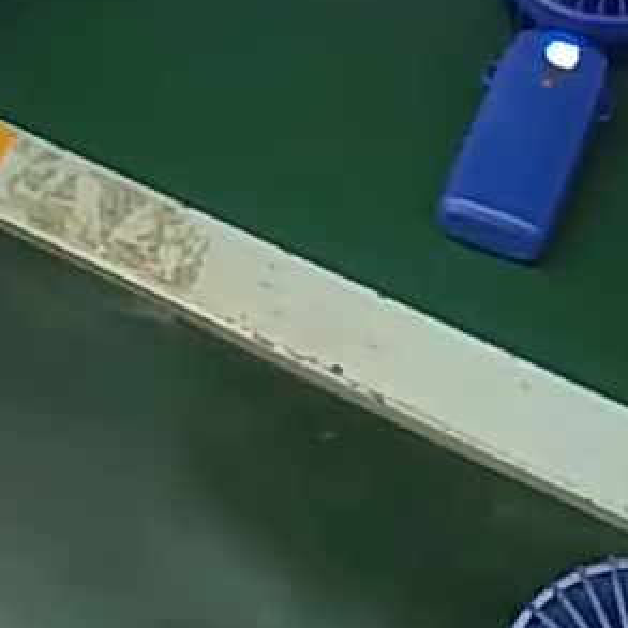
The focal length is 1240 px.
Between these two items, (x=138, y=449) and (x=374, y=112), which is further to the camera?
(x=374, y=112)

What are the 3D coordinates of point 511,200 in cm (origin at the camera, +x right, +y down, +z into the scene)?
(7.5, -4.3, 47.6)

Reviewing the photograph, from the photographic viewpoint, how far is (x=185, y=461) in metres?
0.434

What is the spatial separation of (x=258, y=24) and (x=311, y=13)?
3.3 centimetres

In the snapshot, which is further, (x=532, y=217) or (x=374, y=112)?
(x=374, y=112)

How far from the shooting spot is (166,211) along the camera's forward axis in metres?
0.483

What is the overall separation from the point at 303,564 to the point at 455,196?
154mm

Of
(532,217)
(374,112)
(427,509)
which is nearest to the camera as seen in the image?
(427,509)

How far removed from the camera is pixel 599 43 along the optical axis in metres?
0.503

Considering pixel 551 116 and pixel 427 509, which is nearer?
pixel 427 509

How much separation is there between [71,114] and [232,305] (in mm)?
188

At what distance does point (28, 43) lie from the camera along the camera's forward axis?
581 mm

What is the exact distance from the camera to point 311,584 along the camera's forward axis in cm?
41.6

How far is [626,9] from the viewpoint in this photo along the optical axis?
0.503 metres

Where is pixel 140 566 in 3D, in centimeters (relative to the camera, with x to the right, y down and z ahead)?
(-6.0, 8.7, 42.1)

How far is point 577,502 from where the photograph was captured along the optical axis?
16.88 inches

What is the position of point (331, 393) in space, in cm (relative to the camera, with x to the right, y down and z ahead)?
(0.6, 2.9, 44.5)

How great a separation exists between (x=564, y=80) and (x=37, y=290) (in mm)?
221

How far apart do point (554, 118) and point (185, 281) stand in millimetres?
157

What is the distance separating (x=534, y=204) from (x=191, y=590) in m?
0.194

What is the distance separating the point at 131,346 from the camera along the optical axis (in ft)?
1.480

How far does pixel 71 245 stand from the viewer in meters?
0.476

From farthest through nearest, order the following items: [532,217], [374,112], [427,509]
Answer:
[374,112]
[532,217]
[427,509]
